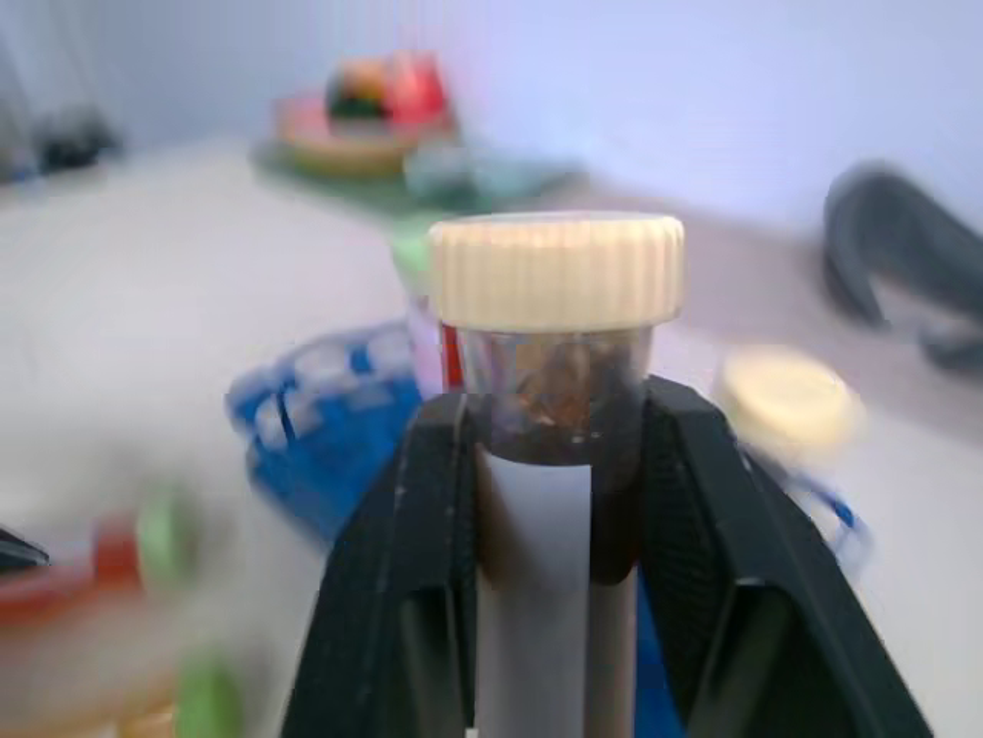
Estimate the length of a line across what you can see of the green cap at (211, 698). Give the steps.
Actual size ≈ 2.0 cm
Edge pixels: (177, 698), (240, 698)
Size in pixels = 240 − 177 = 63 px
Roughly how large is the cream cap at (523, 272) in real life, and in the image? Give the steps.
Actual size ≈ 3.0 cm
Edge pixels: (433, 272), (682, 272)
Size in pixels = 682 − 433 = 249 px
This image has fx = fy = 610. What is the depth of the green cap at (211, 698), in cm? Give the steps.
Distance from the camera = focal length × actual size / size in pixels = 610 × 2.0 / 63 = 19.4 cm
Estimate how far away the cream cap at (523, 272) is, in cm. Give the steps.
Distance from the camera = focal length × actual size / size in pixels = 610 × 3.0 / 249 = 7.3 cm
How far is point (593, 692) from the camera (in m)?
0.084
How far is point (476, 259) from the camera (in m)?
0.071
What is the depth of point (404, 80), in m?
0.714
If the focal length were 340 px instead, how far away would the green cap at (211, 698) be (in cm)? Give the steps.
Distance from the camera = focal length × actual size / size in pixels = 340 × 2.0 / 63 = 10.8 cm
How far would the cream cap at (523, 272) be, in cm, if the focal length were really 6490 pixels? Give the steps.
Distance from the camera = focal length × actual size / size in pixels = 6490 × 3.0 / 249 = 78.2 cm
